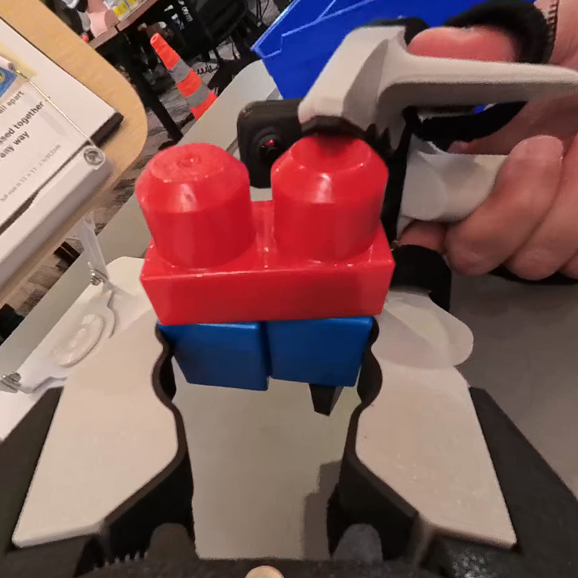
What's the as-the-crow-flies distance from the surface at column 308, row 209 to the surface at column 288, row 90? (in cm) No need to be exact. The 3D distance between the surface at column 308, row 209 and the surface at column 288, row 90 comes to 32 centimetres.
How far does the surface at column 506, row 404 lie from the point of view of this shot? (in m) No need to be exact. Looking through the camera, the surface at column 506, row 404 is about 0.17 metres away.
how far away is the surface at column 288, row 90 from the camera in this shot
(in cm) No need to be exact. The surface at column 288, row 90 is at a depth of 37 centimetres.
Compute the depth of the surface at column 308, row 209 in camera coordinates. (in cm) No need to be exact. The camera sees the surface at column 308, row 209 at a depth of 8 centimetres.
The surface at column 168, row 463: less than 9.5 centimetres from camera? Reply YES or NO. YES
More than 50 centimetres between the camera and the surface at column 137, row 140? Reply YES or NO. NO
